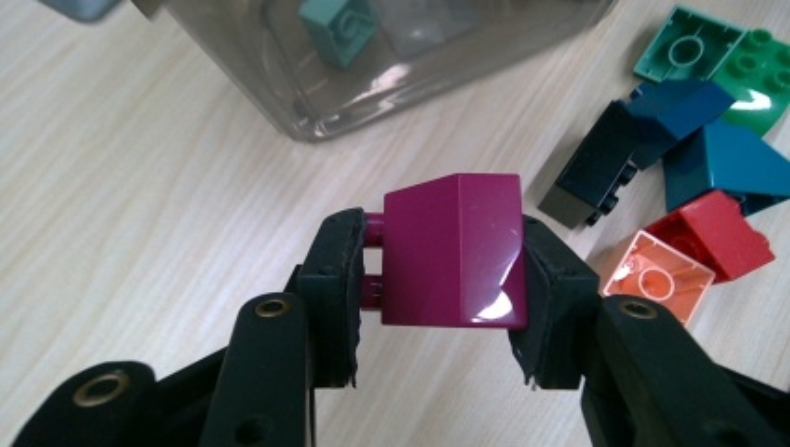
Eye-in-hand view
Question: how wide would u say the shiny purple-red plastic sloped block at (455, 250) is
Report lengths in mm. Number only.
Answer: 35

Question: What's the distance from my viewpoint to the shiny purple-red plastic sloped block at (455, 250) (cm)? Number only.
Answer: 9.0

